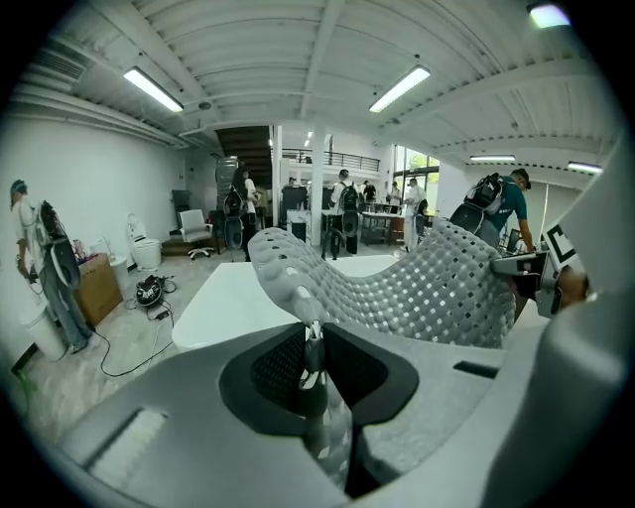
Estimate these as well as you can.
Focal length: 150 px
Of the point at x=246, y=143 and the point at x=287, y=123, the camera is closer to the point at x=287, y=123.
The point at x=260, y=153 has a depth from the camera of 11.2 ft.
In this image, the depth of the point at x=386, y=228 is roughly 12.8 ft.
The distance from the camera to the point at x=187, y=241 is 7.3 ft.
